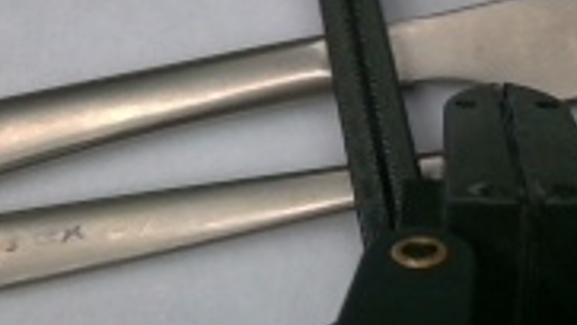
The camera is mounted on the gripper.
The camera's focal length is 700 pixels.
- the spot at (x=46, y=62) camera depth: 13.7cm
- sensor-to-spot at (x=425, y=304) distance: 6.3cm
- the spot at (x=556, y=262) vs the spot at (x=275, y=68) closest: the spot at (x=556, y=262)
